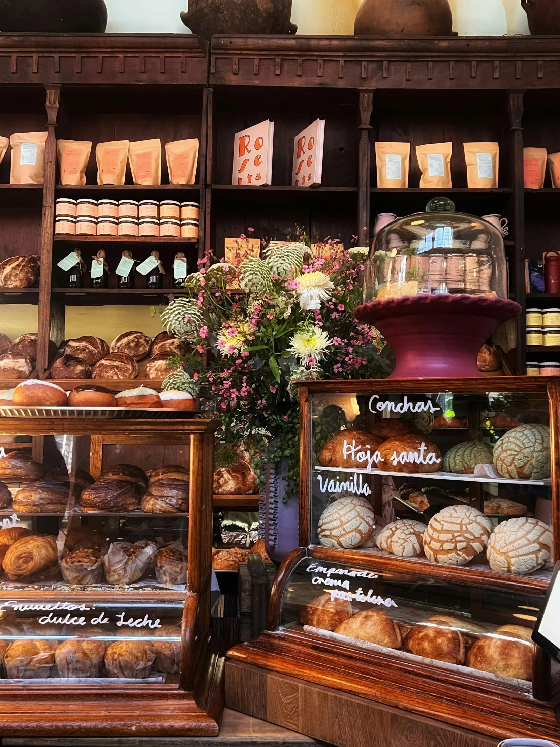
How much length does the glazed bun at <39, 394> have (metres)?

0.10

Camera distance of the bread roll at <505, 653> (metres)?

1.42

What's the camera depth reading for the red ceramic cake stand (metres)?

1.63

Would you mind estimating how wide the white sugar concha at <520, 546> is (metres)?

0.11

